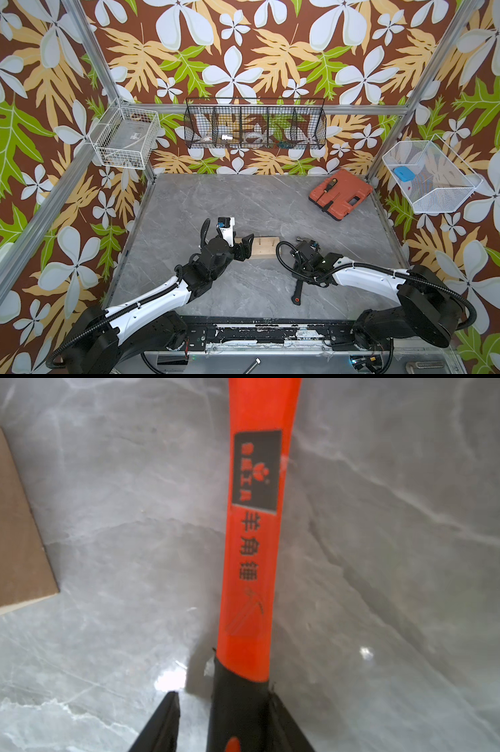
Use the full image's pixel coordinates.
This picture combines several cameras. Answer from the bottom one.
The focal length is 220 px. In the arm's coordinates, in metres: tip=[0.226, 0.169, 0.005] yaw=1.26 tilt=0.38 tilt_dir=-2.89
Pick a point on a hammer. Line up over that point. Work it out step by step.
Hammer: pixel (257, 533)
Where the gripper would land: (220, 704)
Gap right in the picture ≈ 0.013 m
Gap up in the picture ≈ 0.066 m
Picture right, in the arm's axes = (cos(yaw), sin(yaw)) = (cos(1.26), sin(1.26)) = (0.306, 0.952)
Picture up, in the arm's axes = (-sin(yaw), cos(yaw)) = (-0.952, 0.306)
Move = gap right * picture right + gap up * picture up = 0.013 * (0.306, 0.952) + 0.066 * (-0.952, 0.306) = (-0.059, 0.033) m
New position = tip + move = (0.226, 0.169) + (-0.059, 0.033) = (0.167, 0.202) m
Distance to move = sqrt((-0.059)^2 + 0.033^2) = 0.068 m
Lined up already (within 0.02 m)? 0.068 >= 0.02, so no
